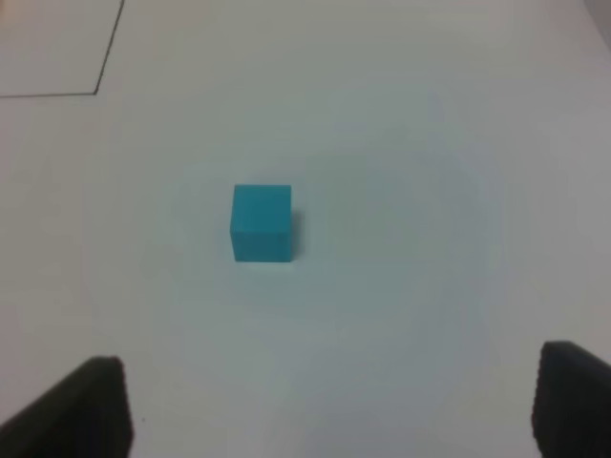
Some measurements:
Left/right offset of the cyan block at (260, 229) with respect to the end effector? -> Close to 31 millimeters left.
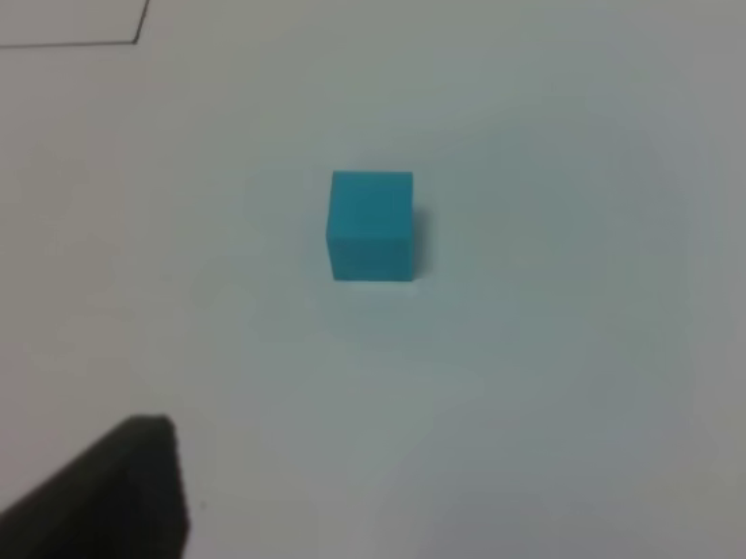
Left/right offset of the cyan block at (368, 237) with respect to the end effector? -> Close to 31 millimeters left.
